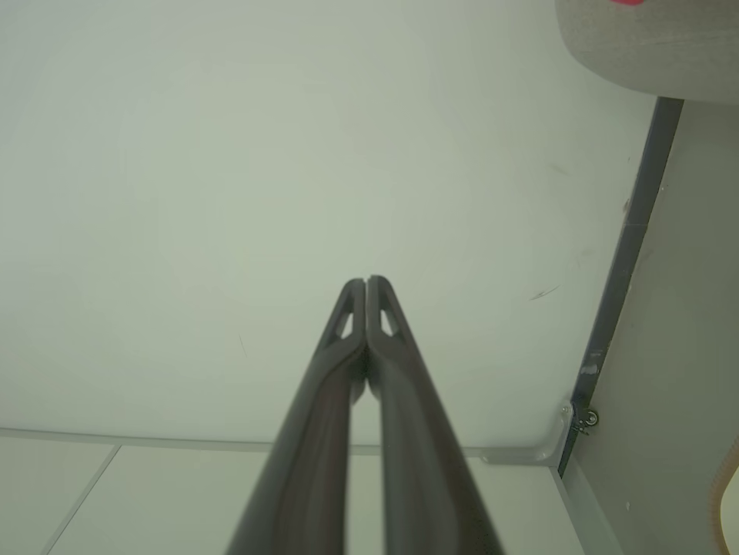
* **depth excess of pixel 172,447 over pixel 65,98:** 15.2 inches
* **pixel 65,98 → pixel 683,196 length:** 44.7 inches
* **pixel 683,196 depth (from camera):** 27.9 inches
* **pixel 730,183 camera depth:** 24.2 inches
* **pixel 245,128 range from camera:** 28.1 inches
* **distance between pixel 172,447 and pixel 148,375:** 10.2 inches
* **pixel 148,375 distance to camera:** 38.4 inches
